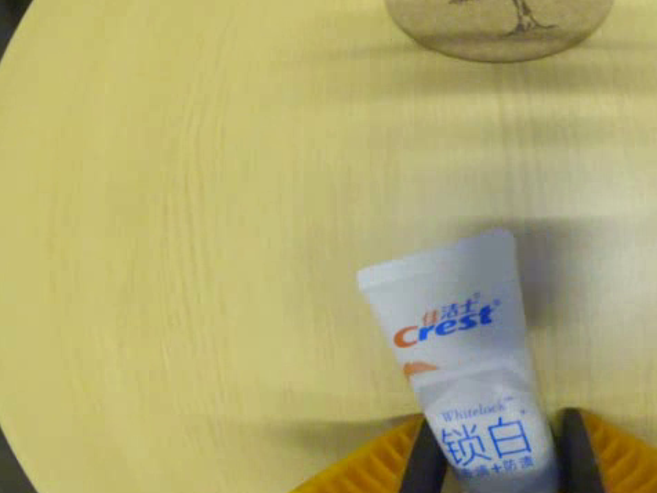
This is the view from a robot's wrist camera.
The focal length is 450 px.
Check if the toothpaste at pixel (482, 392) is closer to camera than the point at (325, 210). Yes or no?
Yes.
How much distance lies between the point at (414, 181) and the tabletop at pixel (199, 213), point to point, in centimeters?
9.3
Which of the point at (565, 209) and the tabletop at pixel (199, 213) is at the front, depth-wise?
point at (565, 209)
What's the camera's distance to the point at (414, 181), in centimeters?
15.1
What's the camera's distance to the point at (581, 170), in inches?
5.1
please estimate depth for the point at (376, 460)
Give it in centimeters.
12.0
